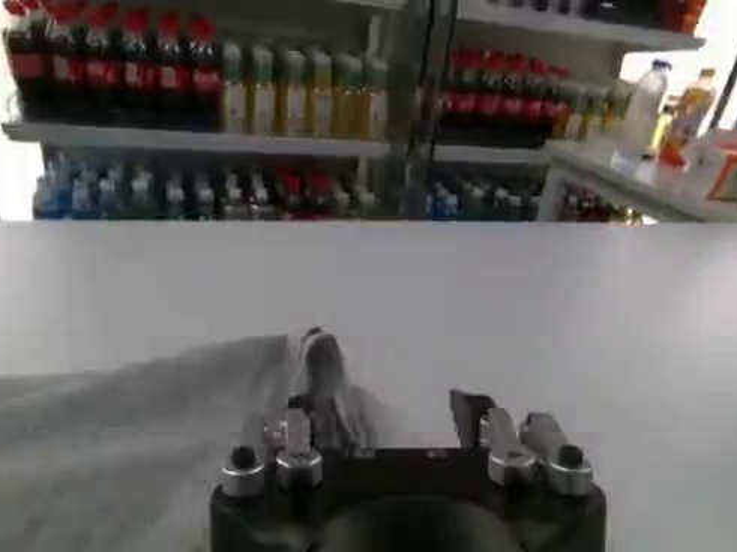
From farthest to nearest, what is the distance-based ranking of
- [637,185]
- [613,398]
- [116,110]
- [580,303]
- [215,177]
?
[215,177] → [116,110] → [637,185] → [580,303] → [613,398]

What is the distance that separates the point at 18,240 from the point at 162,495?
1.082 ft

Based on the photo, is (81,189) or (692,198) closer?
(692,198)

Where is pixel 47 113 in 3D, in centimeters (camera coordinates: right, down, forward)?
(-71.5, -36.2, 108.8)

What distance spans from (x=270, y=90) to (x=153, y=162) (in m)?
0.418

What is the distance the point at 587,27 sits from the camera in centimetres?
136.1

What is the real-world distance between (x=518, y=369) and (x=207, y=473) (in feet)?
0.731

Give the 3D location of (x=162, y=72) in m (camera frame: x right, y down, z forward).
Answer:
(-0.463, -0.458, 1.109)

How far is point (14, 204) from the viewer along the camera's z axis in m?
1.690

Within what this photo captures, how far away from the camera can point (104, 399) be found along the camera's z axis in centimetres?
25.7

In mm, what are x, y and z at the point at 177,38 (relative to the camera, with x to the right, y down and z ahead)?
(-432, -538, 1115)

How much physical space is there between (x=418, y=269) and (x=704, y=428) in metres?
0.259

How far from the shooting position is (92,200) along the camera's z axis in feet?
3.849

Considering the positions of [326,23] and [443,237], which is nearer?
[443,237]

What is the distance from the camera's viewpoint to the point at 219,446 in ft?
0.809

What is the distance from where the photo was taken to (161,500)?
221 mm

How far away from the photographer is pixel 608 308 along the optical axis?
461 millimetres

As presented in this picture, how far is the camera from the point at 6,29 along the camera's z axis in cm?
103.0

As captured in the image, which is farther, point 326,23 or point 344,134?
point 326,23

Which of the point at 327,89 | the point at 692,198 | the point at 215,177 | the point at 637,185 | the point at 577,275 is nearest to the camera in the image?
the point at 577,275

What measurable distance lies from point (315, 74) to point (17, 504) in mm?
1178

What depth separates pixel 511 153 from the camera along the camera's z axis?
56.66 inches

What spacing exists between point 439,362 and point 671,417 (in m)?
0.157
